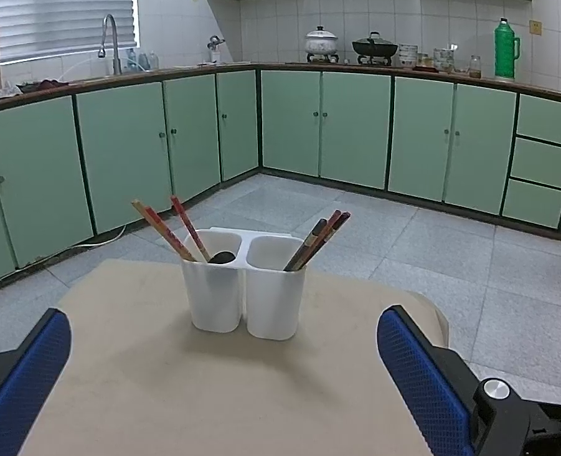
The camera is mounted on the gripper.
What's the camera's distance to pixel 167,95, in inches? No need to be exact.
71in
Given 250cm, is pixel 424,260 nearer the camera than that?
yep
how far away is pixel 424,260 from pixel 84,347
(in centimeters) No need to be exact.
150cm
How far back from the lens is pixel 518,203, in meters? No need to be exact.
1.84m
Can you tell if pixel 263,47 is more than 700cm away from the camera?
nope
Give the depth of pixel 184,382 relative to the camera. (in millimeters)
407mm
